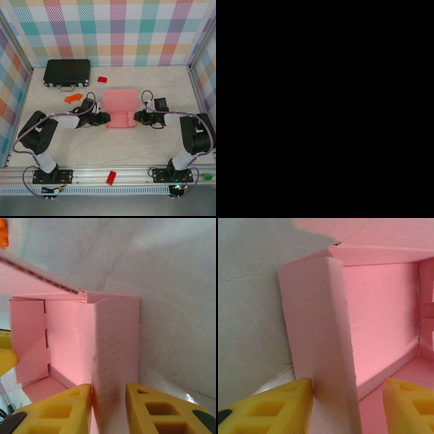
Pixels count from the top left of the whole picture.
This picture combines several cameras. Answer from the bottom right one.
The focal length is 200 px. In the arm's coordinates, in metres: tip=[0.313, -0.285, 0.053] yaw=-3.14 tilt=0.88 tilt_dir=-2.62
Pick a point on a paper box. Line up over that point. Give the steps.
Paper box: pixel (384, 319)
Spot straight below the gripper: (308, 372)
Gap right in the picture ≈ 0.070 m
Gap up in the picture ≈ 0.027 m
Picture right, in the arm's axes = (cos(yaw), sin(yaw)) = (cos(-3.14), sin(-3.14)) = (-1.000, -0.002)
Picture up, in the arm's axes = (-sin(yaw), cos(yaw)) = (0.002, -1.000)
Move = gap right × picture right + gap up × picture up = 0.070 × (-1.000, -0.002) + 0.027 × (0.002, -1.000) = (-0.070, -0.027) m
Goal = tip + move = (0.313, -0.285) + (-0.070, -0.027) = (0.243, -0.312) m
Length of the move = √((-0.070)² + (-0.027)²) = 0.075 m
Lined up already (within 0.02 m)? 0.075 ≥ 0.02, so no
